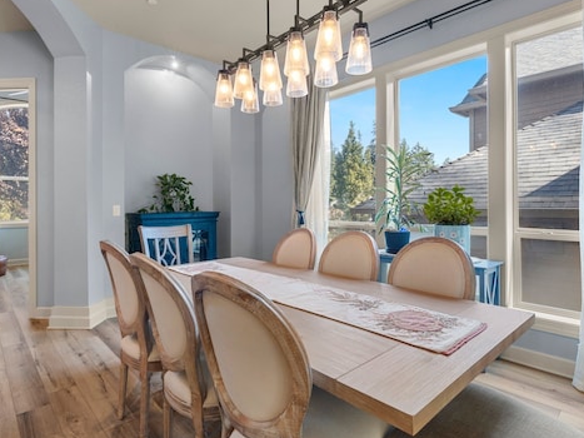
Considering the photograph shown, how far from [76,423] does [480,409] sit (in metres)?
1.85

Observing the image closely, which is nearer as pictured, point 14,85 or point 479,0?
point 479,0

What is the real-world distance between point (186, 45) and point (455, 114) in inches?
109

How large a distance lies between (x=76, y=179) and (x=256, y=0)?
2.24 m

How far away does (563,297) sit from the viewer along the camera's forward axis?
8.01ft

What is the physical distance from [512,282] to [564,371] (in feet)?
1.98

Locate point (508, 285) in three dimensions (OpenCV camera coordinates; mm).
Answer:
(1527, 477, 2583)

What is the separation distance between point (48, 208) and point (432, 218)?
3.50 meters

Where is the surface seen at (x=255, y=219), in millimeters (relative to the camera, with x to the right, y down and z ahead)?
(-480, 10, 4476)

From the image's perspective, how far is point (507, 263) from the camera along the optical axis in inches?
101

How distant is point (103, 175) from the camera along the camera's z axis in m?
3.30

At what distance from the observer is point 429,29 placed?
2.88m

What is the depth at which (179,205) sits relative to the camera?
4.39 m

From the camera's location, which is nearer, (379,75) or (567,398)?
(567,398)

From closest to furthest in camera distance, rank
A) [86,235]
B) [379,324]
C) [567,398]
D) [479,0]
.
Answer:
[379,324]
[567,398]
[479,0]
[86,235]

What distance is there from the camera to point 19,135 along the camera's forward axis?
654 centimetres

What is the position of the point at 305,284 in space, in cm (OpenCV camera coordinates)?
(7, 34, 184)

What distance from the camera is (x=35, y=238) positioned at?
3.31 metres

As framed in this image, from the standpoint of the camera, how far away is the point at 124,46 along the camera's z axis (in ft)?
11.4

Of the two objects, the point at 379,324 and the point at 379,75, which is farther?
the point at 379,75

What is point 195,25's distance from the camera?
10.8 ft

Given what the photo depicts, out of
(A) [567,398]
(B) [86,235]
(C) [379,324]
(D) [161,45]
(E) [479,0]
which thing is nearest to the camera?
(C) [379,324]

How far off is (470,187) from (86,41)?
3.55 metres
